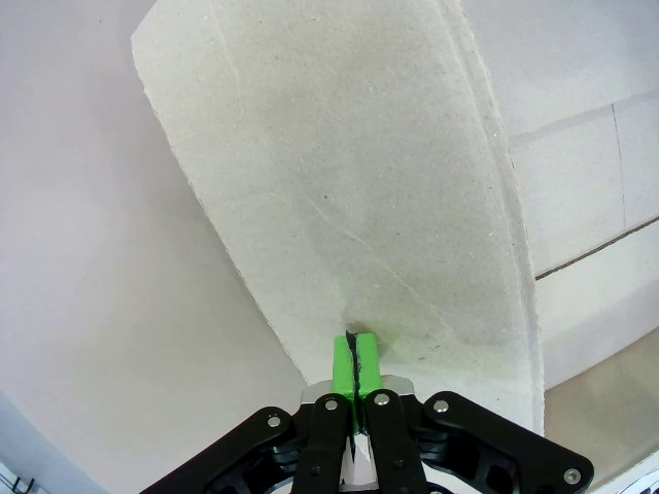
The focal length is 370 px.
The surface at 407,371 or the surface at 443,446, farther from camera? surface at 407,371
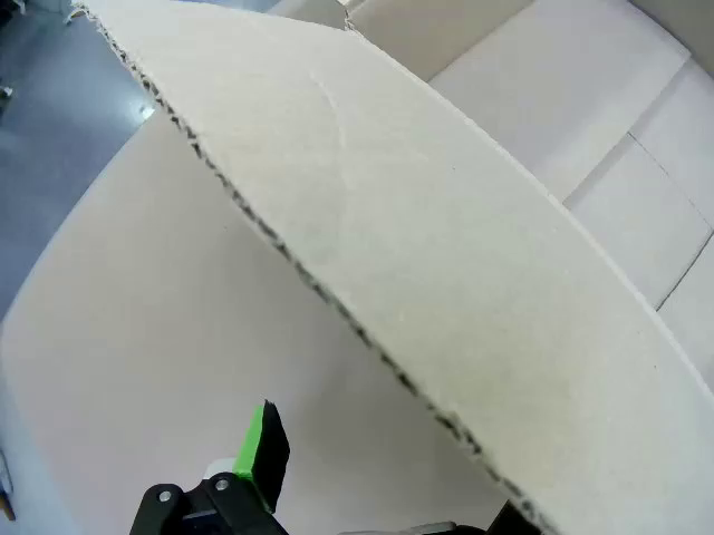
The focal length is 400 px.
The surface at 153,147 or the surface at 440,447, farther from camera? surface at 153,147
